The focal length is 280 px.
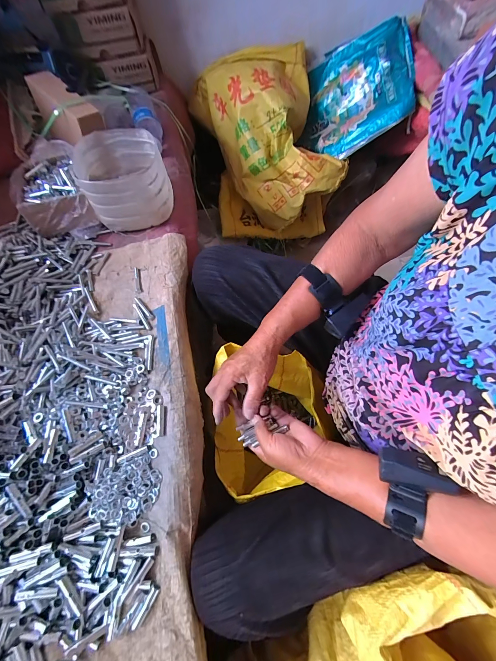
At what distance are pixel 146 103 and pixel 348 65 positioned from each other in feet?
1.96

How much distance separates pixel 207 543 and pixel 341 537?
164mm

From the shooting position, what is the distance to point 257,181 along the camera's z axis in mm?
879

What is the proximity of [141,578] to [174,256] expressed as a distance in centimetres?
48.2

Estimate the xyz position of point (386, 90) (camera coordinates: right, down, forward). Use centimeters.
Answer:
(37.8, -65.7, 75.9)

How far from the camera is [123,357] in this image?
1.464 feet

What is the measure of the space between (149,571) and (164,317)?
34.4 centimetres

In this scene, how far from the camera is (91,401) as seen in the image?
40.5 centimetres

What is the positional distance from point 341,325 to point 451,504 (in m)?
0.23

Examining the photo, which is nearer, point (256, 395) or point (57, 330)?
point (256, 395)

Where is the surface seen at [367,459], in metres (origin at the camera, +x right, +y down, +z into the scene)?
(0.145, 0.157, 0.337)

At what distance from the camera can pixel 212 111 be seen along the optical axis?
0.85 metres

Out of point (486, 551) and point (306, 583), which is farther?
point (306, 583)

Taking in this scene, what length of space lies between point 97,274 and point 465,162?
562 mm

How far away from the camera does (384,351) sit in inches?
13.02

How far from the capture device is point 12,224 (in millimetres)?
591

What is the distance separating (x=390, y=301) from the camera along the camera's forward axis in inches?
12.28

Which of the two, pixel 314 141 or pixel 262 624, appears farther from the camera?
pixel 314 141

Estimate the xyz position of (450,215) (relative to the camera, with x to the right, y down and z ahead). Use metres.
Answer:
(0.177, -0.101, 0.243)

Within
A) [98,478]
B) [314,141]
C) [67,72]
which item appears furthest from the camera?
[314,141]

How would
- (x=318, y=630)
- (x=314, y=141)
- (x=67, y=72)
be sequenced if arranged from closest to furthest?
(x=318, y=630) < (x=67, y=72) < (x=314, y=141)

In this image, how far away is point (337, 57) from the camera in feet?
2.71

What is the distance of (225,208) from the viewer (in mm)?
938
